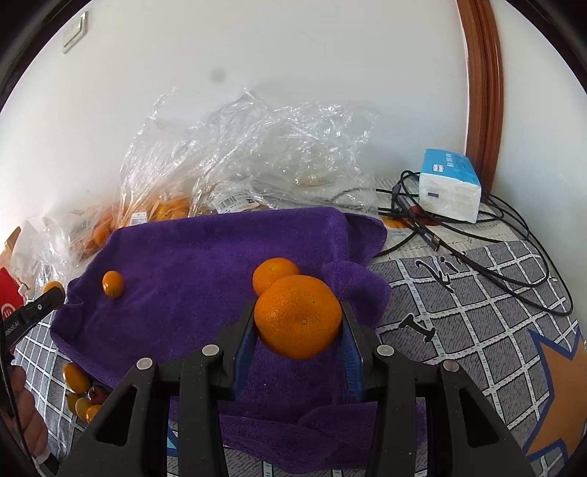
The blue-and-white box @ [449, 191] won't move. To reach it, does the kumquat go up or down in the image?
Up.
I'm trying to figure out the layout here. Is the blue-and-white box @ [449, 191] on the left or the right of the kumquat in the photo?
Right.
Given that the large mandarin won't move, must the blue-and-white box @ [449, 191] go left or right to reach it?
Left.
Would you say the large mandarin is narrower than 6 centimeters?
Yep.
